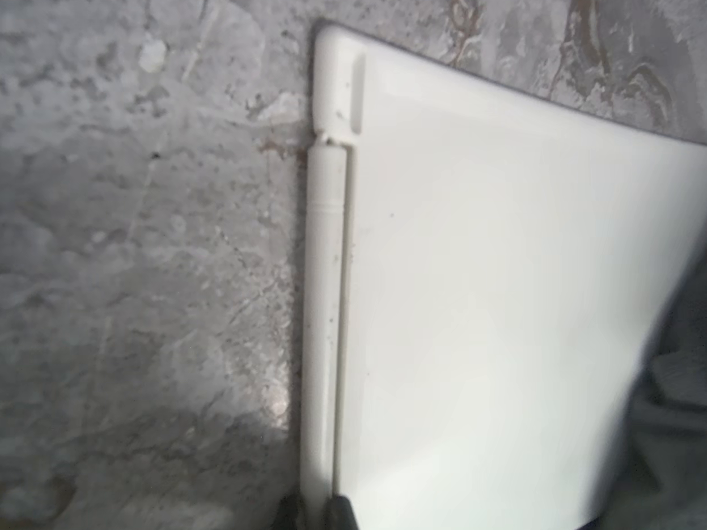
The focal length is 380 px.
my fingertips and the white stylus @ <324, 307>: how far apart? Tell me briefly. Straight-line range from the fingertips to the white stylus @ <324, 307>: 5 cm.
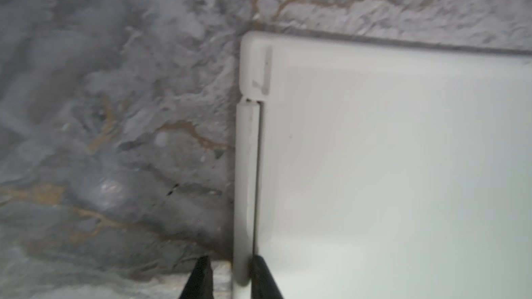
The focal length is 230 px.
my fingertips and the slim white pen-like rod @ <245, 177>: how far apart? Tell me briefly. Straight-line range from the fingertips to the slim white pen-like rod @ <245, 177>: 4 cm.
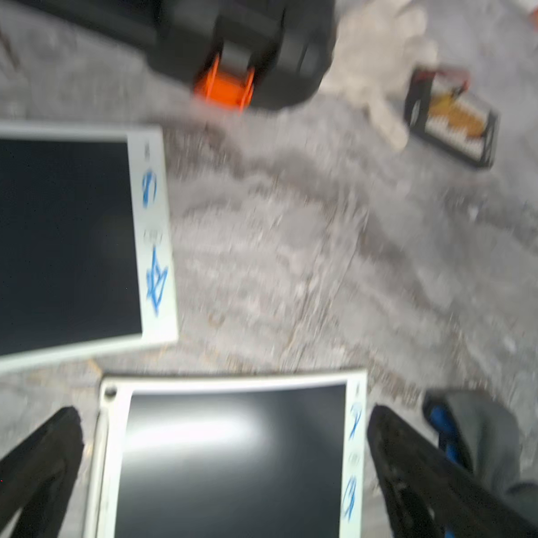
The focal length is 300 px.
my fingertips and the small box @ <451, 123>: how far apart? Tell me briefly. Straight-line range from the fingertips to the small box @ <451, 123>: 45 cm.
